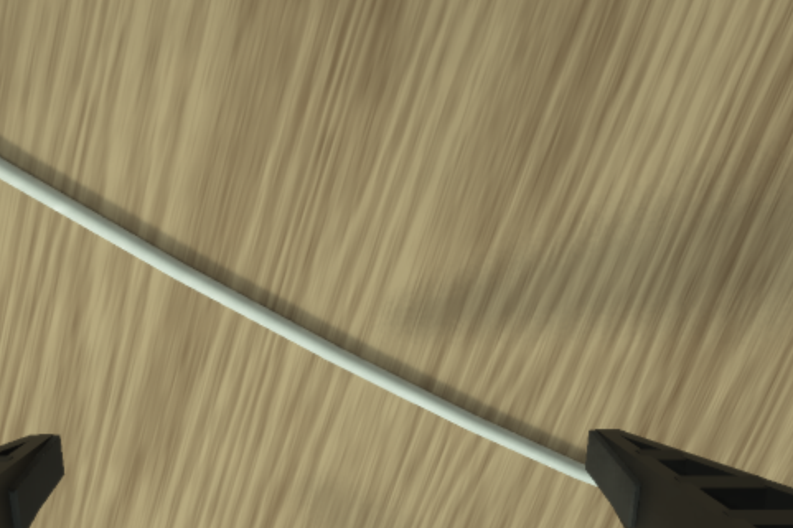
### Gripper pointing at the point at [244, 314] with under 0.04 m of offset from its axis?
Yep

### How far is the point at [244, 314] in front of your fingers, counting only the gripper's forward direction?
Something like 0.038 m.

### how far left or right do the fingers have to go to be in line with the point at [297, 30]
Approximately 0.006 m to the left.

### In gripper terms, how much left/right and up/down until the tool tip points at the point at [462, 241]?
Just 0.034 m to the right and 0.031 m up.

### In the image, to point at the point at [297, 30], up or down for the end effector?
Up, toward the point at [297, 30].

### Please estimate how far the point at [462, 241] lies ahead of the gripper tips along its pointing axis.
I'd say 0.042 m.

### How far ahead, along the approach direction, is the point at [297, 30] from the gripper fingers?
0.042 m.

